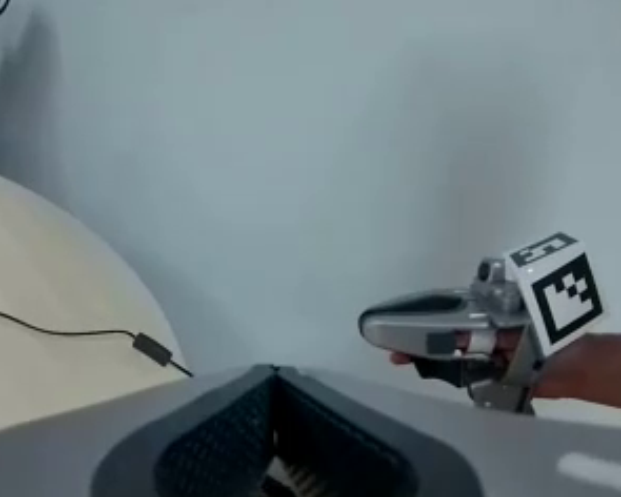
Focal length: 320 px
In this image, the depth of the surface at (441, 373) is roughly 28.9 centimeters.
A string stretched from the surface at (106, 49) to the surface at (441, 373) would measure 123.8 centimeters.
The segment joining the surface at (228, 363) and the surface at (152, 83) has a length of 89.1 centimeters.
